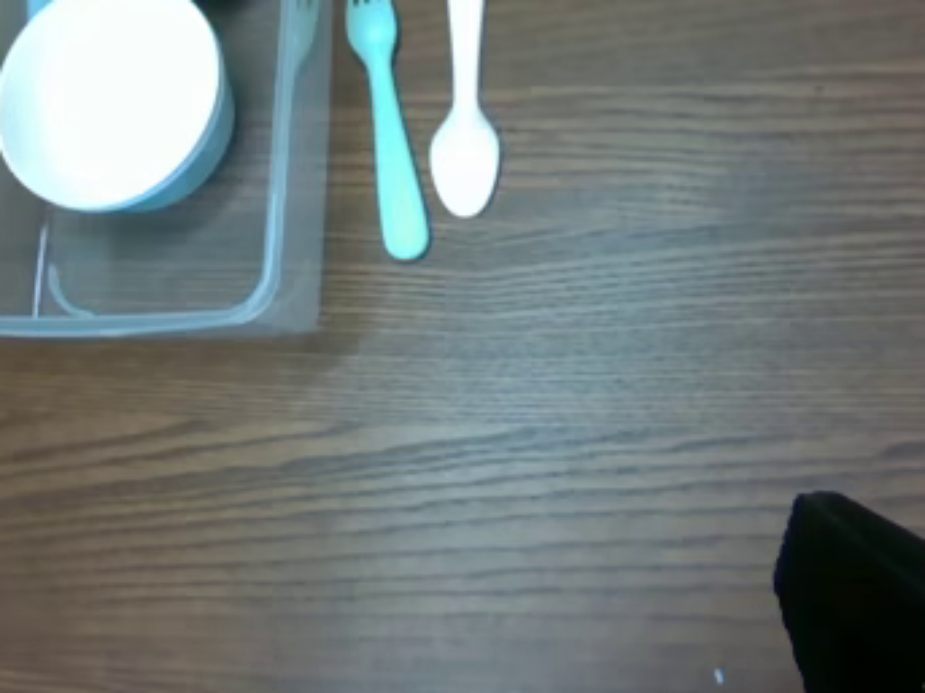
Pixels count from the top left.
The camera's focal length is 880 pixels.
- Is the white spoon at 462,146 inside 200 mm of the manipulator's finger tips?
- No
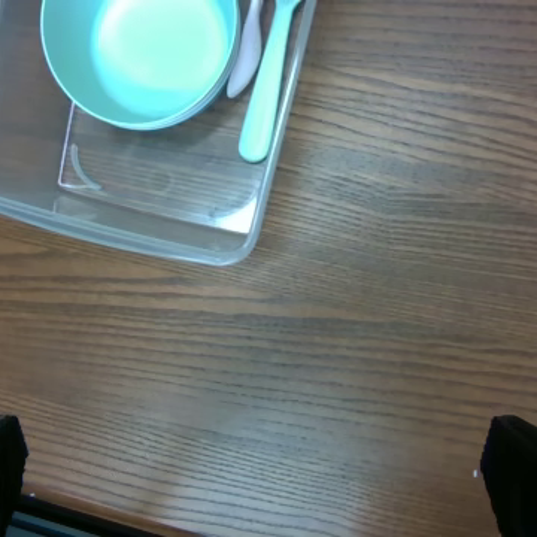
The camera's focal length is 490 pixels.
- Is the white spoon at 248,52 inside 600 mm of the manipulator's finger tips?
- Yes
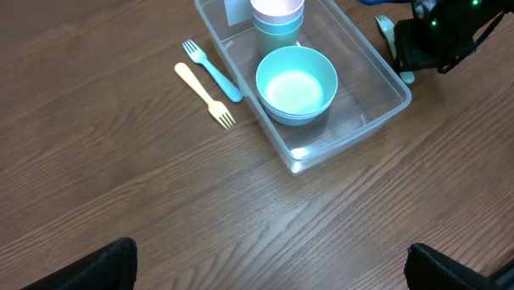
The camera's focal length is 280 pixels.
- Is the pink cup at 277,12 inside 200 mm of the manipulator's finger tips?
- No
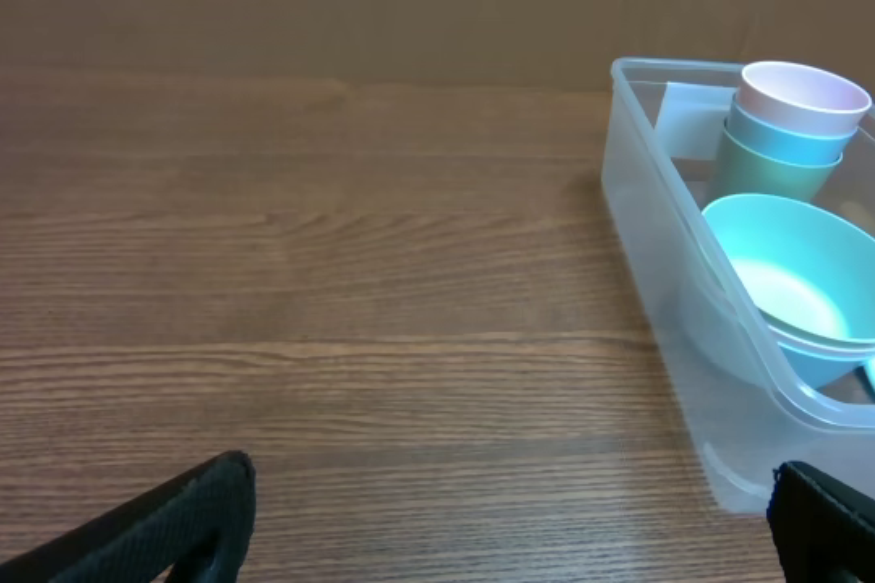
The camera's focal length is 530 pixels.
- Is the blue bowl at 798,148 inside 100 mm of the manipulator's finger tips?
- No
